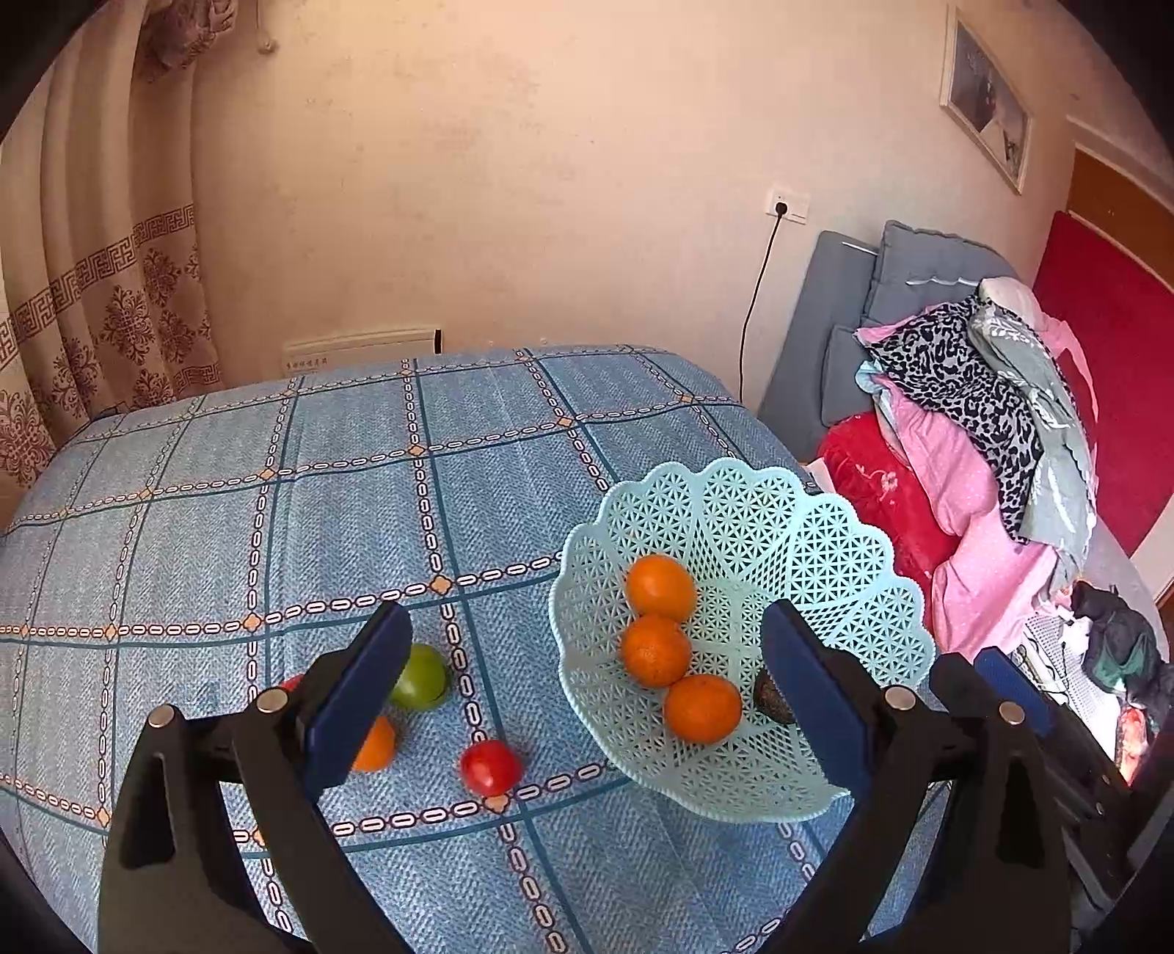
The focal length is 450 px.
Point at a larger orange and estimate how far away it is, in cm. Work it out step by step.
Position in the image: (658, 584)
Opposite edges: (626, 580), (696, 592)
Span in the image = sqrt((696 - 626)^2 + (592 - 580)^2) = 71 px
True span: about 4.0 cm
Depth = focal length * true span / span in the image = 450 * 4.0 / 71 = 25.4 cm
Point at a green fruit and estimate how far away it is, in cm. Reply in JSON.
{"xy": [422, 684], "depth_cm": 19.0}
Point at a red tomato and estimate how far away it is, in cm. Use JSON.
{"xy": [491, 770], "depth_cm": 16.8}
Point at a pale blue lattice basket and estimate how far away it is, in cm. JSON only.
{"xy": [752, 538], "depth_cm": 28.7}
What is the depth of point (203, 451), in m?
0.295
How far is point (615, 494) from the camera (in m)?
0.258
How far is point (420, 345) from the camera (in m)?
1.026
